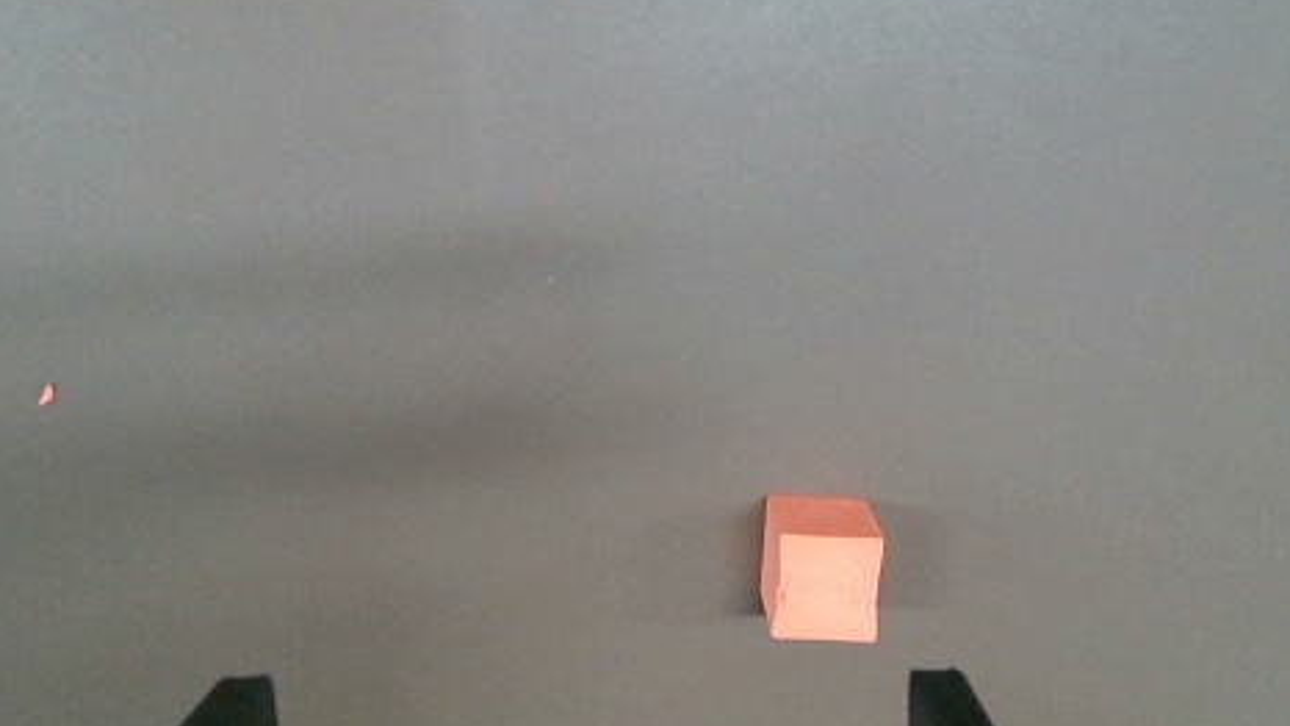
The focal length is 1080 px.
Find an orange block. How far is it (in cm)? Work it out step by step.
Position in the image: (820, 541)
Edges: (818, 637), (825, 496)
Apparent size = sqrt((825 - 818)^2 + (637 - 496)^2) = 141 px
Real size ≈ 8.2 cm
Depth = focal length * real size / apparent size = 1080 * 8.2 / 141 = 62.8 cm
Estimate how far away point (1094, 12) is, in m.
0.597
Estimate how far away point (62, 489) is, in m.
0.641
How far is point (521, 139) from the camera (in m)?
0.606
